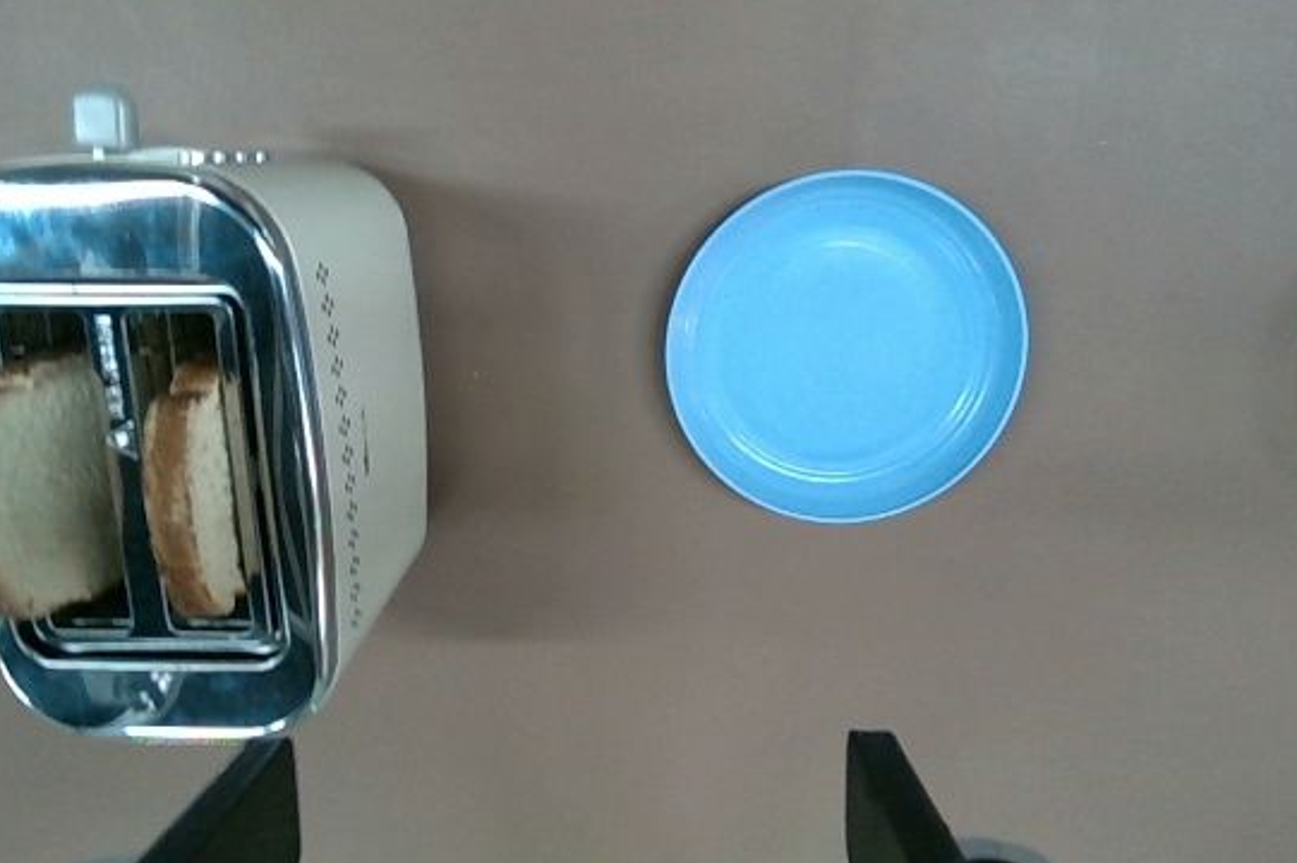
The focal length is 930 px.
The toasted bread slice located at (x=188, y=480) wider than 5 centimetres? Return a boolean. False
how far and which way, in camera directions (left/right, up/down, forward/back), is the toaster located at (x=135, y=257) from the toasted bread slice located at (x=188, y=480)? Left by 2.5 centimetres; up by 8.3 centimetres; forward by 1.0 centimetres
